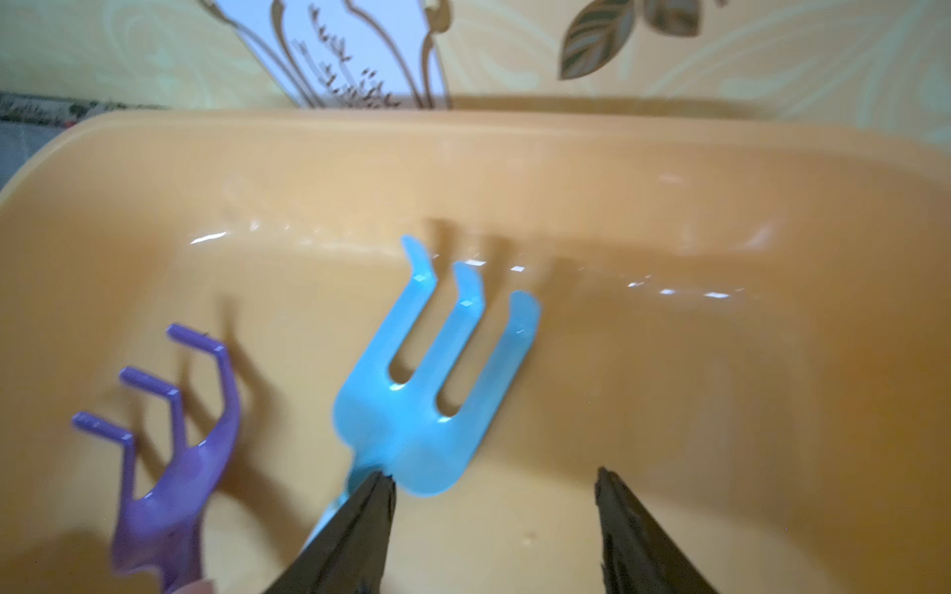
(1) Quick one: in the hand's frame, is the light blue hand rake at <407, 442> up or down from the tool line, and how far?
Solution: In gripper coordinates, the vertical correction needed to align with the light blue hand rake at <407, 442> is 2.8 cm down.
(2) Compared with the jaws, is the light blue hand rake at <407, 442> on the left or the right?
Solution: With the gripper as reference, the light blue hand rake at <407, 442> sits to the left.
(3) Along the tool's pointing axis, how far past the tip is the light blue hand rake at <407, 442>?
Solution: To be level with the light blue hand rake at <407, 442>, the gripper must still advance 4.1 cm.
